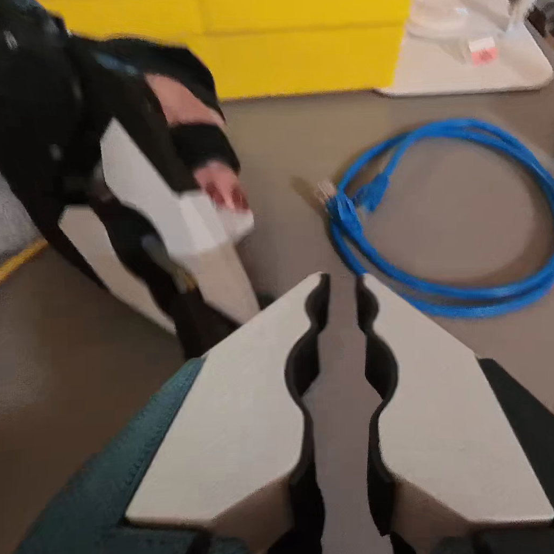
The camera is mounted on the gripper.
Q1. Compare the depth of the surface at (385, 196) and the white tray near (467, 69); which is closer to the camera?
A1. surface at (385, 196)

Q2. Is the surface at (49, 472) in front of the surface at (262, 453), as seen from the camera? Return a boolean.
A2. false

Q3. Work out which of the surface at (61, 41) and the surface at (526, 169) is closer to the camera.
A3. surface at (61, 41)

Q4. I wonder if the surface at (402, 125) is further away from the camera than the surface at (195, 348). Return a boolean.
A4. true

